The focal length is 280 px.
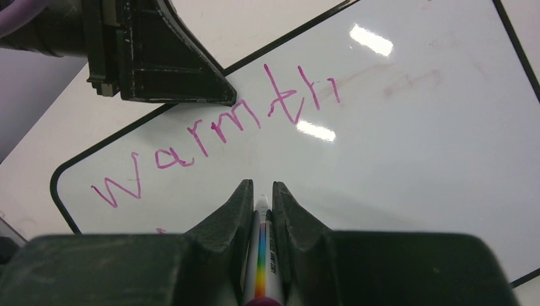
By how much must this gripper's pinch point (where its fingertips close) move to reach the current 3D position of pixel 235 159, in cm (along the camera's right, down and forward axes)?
(-2.5, -1.3, 9.0)

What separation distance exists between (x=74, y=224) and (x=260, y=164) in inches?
6.86

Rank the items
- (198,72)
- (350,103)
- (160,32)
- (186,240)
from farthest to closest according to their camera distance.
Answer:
(350,103), (198,72), (160,32), (186,240)

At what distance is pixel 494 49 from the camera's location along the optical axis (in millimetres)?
232

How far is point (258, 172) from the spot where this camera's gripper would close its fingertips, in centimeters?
9.1

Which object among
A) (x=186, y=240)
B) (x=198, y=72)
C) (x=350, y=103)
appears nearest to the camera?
(x=186, y=240)

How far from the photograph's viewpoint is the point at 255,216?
114 mm

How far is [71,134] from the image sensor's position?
50.4cm

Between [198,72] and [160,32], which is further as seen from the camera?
[198,72]

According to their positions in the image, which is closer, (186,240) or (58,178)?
(186,240)

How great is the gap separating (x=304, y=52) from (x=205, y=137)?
0.111 metres

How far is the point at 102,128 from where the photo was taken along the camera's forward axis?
19.43 inches

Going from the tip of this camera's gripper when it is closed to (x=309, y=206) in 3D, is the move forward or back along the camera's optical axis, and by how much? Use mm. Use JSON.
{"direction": "forward", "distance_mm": 94}

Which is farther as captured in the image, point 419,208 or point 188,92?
point 419,208

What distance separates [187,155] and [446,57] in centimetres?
23.7

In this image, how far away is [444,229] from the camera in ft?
0.810

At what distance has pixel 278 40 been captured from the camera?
9.15 inches

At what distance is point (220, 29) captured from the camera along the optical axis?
0.537 meters

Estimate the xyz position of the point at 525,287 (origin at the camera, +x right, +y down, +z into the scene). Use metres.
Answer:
(0.239, 0.125, 0.254)

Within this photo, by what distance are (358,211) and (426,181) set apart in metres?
0.066

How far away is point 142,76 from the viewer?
0.201 meters

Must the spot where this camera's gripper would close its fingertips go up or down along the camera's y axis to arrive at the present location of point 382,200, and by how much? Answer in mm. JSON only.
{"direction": "down", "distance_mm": 24}

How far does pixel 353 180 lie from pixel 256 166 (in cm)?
8.6

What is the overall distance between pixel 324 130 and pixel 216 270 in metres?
0.204

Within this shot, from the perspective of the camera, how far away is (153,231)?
0.800ft

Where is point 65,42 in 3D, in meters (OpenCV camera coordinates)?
(-0.138, -0.075, 0.186)

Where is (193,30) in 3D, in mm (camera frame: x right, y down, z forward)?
(-150, -245, 554)
